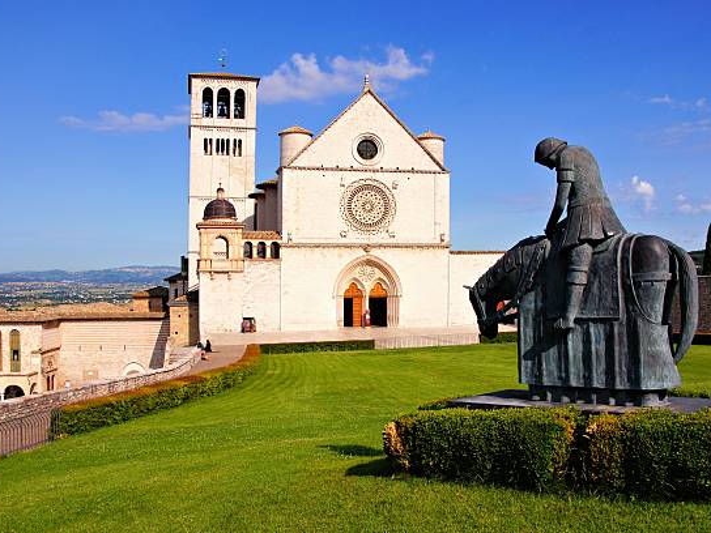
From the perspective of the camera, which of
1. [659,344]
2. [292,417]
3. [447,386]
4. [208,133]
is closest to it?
[659,344]

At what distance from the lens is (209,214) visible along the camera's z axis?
4932 cm

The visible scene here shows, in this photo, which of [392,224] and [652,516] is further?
[392,224]

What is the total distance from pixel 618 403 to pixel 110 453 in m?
9.76

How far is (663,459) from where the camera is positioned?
7.38 m

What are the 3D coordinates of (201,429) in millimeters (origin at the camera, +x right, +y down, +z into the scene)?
(-3493, 3701, 16760)

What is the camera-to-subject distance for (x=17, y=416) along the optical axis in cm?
1750

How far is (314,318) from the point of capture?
4815cm

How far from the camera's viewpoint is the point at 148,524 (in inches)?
338

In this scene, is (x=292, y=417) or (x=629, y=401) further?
(x=292, y=417)

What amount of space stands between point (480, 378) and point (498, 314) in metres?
14.0

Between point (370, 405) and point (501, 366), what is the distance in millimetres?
10405

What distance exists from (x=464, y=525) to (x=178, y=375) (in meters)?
20.1

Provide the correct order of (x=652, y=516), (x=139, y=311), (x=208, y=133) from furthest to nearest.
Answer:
(x=208, y=133) > (x=139, y=311) > (x=652, y=516)

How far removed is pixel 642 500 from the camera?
7499 millimetres

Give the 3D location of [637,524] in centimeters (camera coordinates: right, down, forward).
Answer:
(268, 246, 699)

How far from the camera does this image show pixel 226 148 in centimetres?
5770

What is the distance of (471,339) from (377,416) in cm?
2421

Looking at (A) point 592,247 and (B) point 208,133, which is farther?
(B) point 208,133

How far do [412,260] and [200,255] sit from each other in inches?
556

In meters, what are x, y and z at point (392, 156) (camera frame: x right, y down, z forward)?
(2.51, -7.44, 49.55)

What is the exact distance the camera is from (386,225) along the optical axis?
1958 inches

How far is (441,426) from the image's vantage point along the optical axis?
28.3 feet
